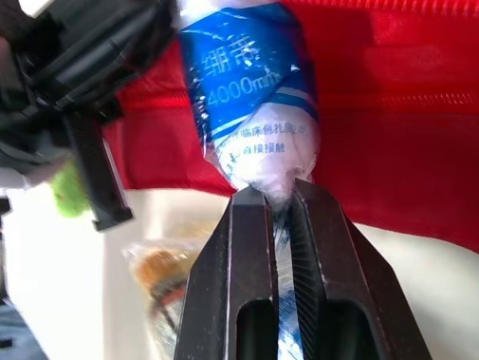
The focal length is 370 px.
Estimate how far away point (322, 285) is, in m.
0.061
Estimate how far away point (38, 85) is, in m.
0.118
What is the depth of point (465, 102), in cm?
10.4
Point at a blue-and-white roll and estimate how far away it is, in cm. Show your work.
Pixel: (246, 88)
Endpoints: (190, 103), (315, 82)
Size in the image = √((315 − 190)² + (103 − 82)²) = 127 px
Physical size ≈ 3.5 cm
Depth = focal length × physical size ÷ size in the image = 370 × 3.5 ÷ 127 = 10.2 cm
